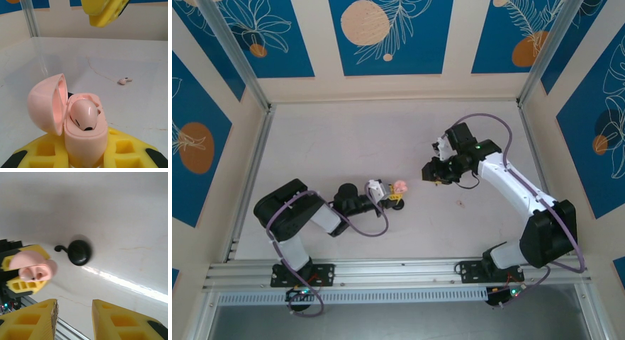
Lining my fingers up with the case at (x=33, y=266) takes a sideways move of 4.8 centimetres left.
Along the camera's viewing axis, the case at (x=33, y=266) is 15.8 centimetres out.
